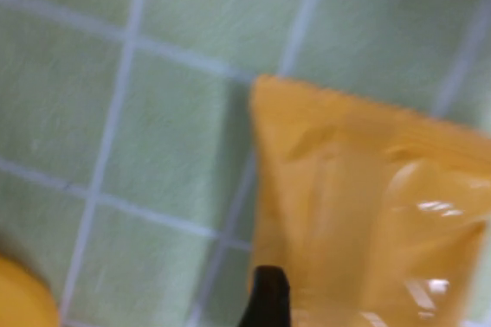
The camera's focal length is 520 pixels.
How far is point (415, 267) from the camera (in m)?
0.149
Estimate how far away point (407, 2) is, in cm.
13.5
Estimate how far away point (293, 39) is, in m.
0.141
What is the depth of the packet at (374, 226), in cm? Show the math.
Real size ≈ 6.3 cm
Edge pixels: (256, 226), (487, 226)
Apparent size = 487 − 256 = 231 px
Depth = focal length × real size ÷ apparent size = 520 × 6.3 ÷ 231 = 14.2 cm
